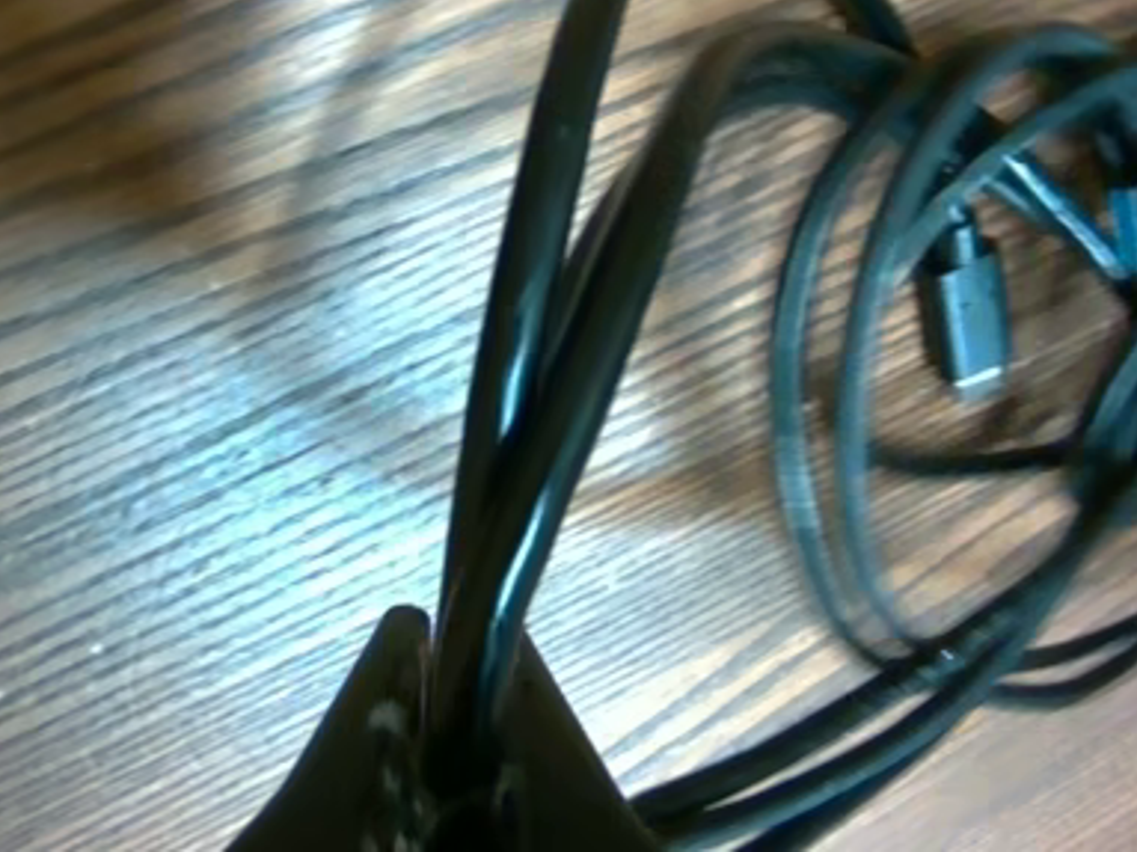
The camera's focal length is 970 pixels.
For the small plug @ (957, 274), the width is 1.3 cm.
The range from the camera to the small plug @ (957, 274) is 14.6 cm.
